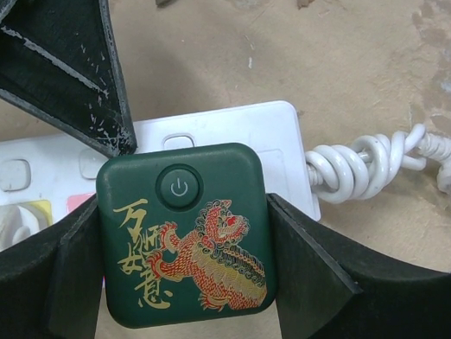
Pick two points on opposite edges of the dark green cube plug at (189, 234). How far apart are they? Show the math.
True size ~ 5.3 cm
Opposite edges: (103, 245), (269, 225)
Size in pixels = sqrt((269 - 103)**2 + (245 - 225)**2) = 167 px
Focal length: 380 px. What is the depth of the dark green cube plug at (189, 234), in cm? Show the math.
Distance from the camera = focal length * true size / size in pixels = 380 * 5.3 / 167 = 12.1 cm
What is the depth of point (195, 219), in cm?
12.1
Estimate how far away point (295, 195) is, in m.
0.18
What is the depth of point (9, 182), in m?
0.18
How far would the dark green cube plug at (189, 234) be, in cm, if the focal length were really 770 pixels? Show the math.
Distance from the camera = focal length * true size / size in pixels = 770 * 5.3 / 167 = 24.4 cm
